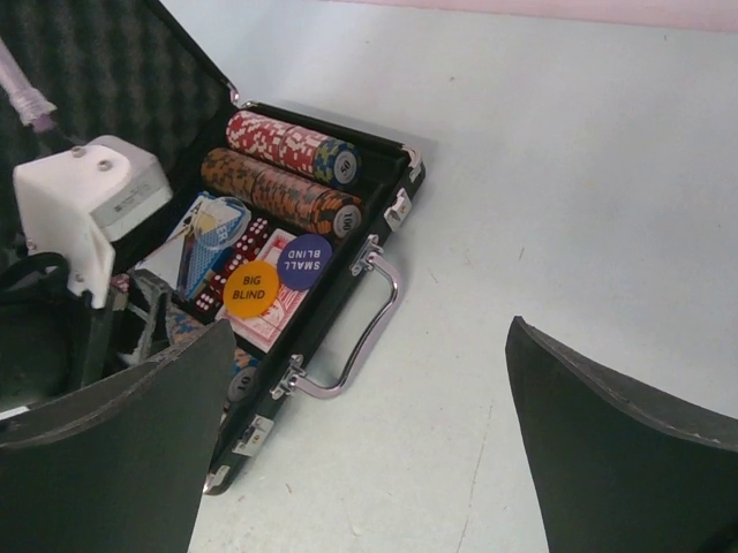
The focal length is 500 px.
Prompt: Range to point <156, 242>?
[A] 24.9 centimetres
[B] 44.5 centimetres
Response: B

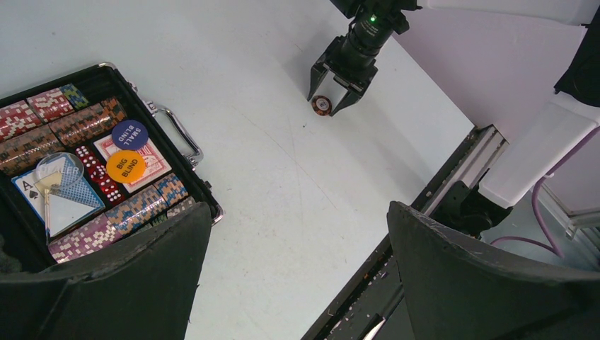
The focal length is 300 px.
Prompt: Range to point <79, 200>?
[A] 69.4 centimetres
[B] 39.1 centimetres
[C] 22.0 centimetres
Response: B

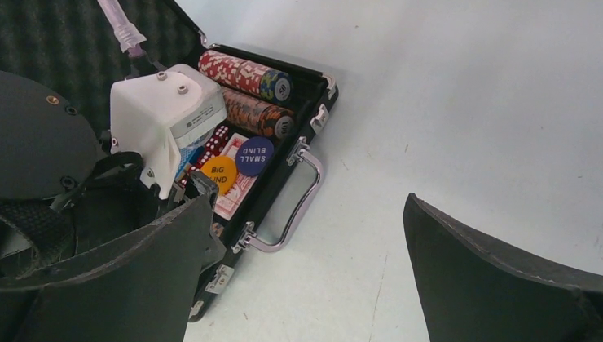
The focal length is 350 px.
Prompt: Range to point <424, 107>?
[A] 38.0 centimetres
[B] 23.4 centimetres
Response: A

